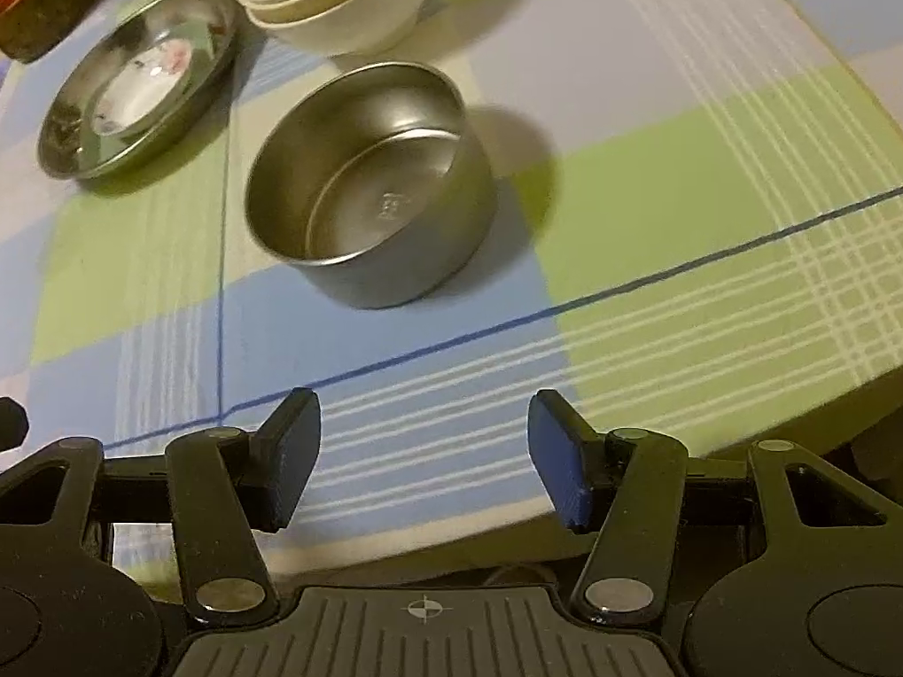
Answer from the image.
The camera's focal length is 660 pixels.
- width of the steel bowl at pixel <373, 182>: 11.1 centimetres
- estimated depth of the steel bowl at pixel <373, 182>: 34.4 centimetres
